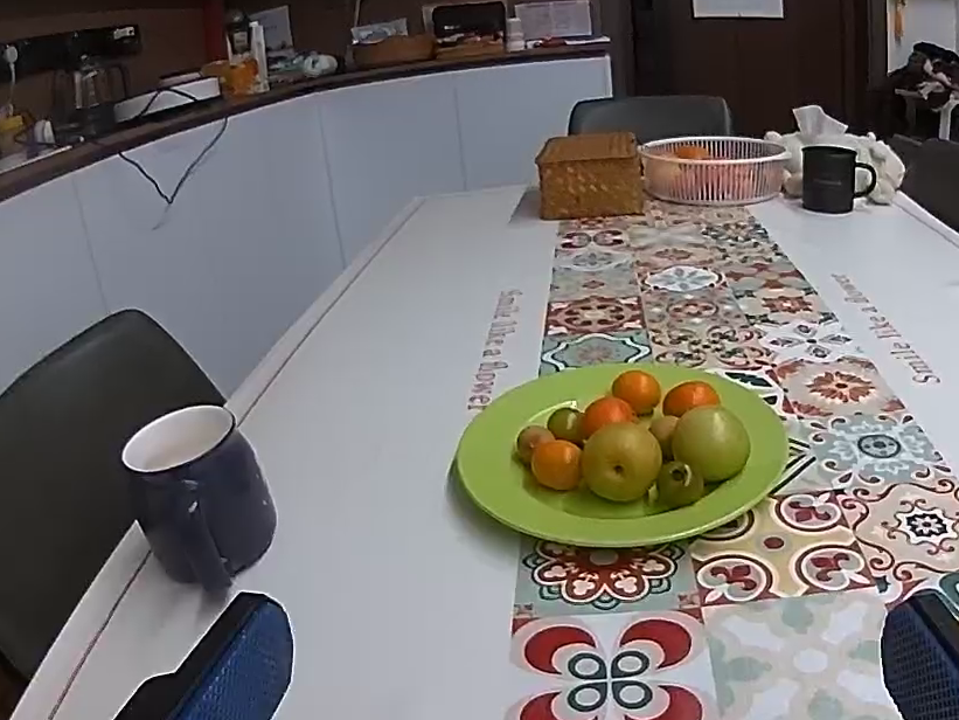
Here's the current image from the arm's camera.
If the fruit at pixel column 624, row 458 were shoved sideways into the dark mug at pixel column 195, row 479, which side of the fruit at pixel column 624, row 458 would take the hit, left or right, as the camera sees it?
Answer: left
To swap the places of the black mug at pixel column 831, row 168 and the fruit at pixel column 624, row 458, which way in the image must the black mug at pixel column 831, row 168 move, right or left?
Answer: left
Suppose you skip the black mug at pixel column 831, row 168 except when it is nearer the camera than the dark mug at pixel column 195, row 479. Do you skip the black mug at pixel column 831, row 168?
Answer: yes
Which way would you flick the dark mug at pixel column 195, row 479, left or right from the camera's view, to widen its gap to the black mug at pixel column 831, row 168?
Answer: left
